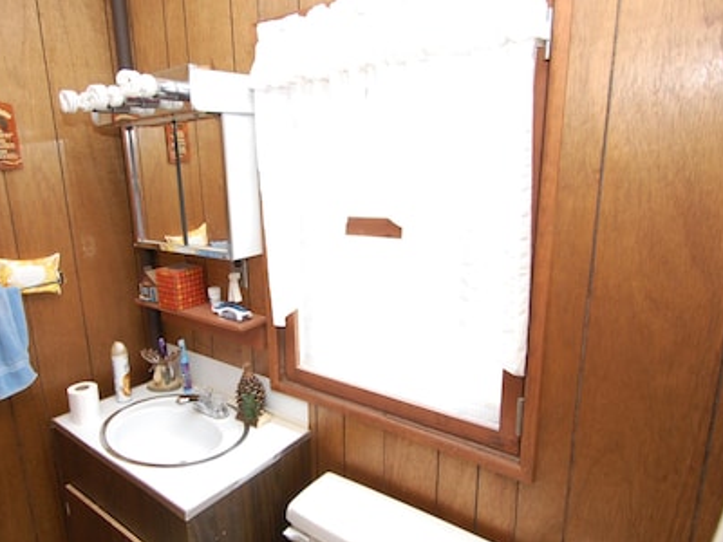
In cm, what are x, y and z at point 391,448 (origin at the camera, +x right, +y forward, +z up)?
(7, 132, -49)

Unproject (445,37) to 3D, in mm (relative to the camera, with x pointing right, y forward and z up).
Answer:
(154, 993, 449)

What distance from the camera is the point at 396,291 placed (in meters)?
1.24

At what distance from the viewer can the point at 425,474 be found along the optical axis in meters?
1.28

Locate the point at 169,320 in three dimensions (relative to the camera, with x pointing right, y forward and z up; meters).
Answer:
(-0.78, 1.86, -0.20)

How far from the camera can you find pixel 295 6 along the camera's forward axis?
4.25 ft

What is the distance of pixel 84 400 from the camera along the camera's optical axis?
1480mm

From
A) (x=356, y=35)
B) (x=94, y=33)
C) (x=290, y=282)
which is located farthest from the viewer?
(x=94, y=33)

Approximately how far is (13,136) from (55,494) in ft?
4.18

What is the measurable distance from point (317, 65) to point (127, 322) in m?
1.25

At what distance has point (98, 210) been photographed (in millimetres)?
1680

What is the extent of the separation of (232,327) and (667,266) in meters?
1.09

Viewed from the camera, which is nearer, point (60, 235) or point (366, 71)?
point (366, 71)

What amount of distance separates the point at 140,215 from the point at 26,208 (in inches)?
14.1

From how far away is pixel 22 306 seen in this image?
4.81 feet

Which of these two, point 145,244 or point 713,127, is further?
point 145,244

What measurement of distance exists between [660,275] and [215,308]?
1194 millimetres

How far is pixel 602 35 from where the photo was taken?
950 mm

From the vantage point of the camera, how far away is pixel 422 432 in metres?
1.24

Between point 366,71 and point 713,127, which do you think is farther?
point 366,71

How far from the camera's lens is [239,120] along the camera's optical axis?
54.1 inches

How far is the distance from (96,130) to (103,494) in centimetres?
123

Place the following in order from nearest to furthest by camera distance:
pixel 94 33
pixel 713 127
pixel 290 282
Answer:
1. pixel 713 127
2. pixel 290 282
3. pixel 94 33
